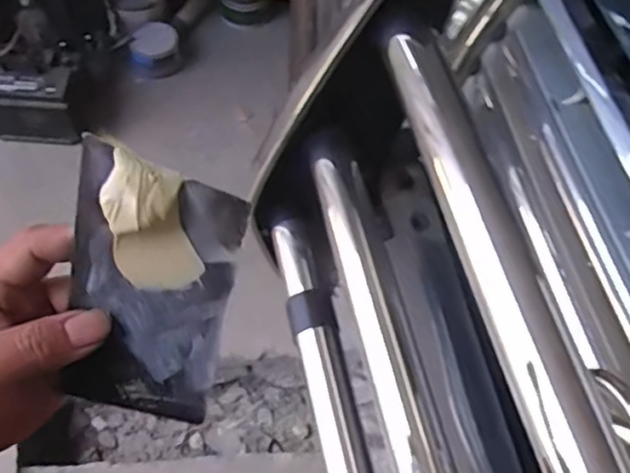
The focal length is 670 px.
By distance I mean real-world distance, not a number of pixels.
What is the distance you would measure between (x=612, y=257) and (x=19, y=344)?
44.4 centimetres

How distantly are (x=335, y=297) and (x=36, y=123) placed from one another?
1.177 meters

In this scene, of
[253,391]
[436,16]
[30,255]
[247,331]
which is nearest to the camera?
[30,255]

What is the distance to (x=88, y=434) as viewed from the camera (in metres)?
1.577

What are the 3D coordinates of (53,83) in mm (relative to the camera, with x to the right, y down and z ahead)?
(-609, -355, 1554)

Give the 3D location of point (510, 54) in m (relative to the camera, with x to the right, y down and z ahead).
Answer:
(0.193, -0.180, 0.660)

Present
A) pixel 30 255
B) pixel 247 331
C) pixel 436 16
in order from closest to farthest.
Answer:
pixel 30 255, pixel 436 16, pixel 247 331

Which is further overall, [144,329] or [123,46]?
[123,46]

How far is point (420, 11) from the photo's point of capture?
575 millimetres

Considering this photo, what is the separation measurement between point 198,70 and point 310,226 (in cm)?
118.8

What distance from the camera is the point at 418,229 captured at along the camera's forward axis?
2.852 feet

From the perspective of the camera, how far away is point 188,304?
1.016ft

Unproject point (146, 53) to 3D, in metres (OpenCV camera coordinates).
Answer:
(-0.445, -0.486, 1.770)

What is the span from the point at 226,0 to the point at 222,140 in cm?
39.5

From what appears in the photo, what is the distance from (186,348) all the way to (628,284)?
1.217 ft

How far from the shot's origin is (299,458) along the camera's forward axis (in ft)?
4.599

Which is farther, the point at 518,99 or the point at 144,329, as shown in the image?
the point at 518,99

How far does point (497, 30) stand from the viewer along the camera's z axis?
0.682m

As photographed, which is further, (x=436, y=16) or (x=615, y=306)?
(x=436, y=16)

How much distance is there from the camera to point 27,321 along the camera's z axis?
305 millimetres

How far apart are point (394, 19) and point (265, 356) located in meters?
1.070

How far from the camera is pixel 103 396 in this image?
0.331 metres

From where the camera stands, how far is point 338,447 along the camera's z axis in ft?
2.318
